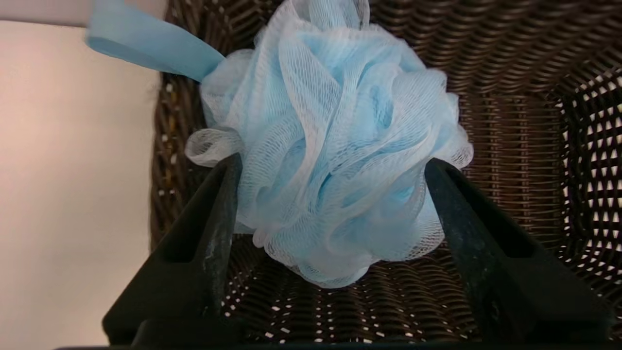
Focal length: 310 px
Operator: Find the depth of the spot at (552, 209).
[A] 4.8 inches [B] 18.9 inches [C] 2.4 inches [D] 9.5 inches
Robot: [D] 9.5 inches
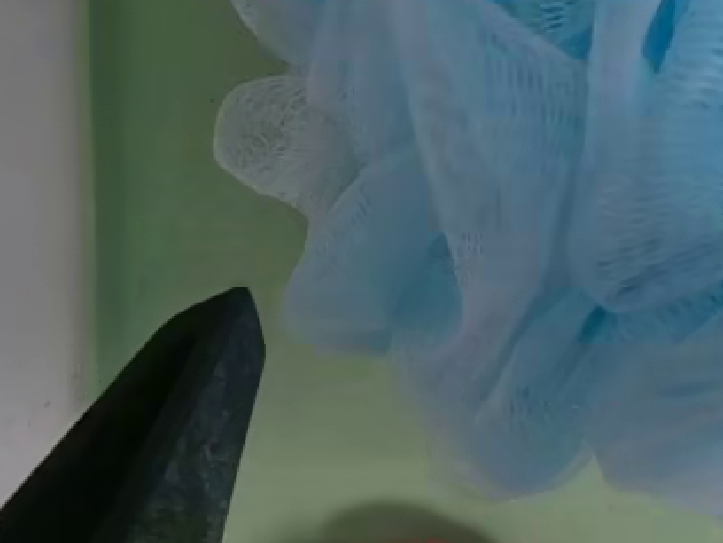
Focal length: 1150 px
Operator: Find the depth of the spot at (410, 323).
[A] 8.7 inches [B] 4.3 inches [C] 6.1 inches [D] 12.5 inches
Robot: [C] 6.1 inches
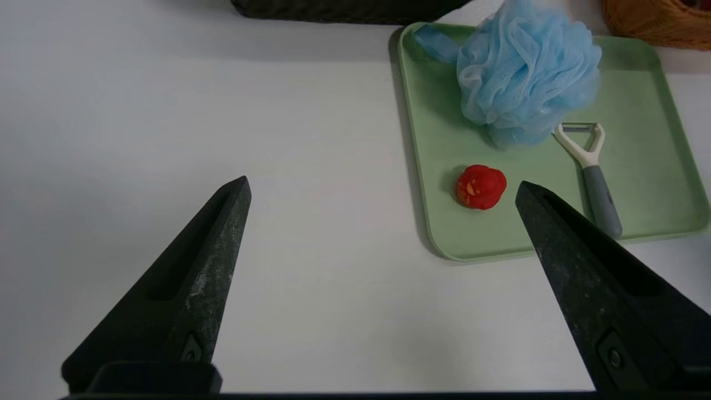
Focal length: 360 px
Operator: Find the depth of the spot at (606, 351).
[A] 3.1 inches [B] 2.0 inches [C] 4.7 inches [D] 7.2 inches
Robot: [A] 3.1 inches
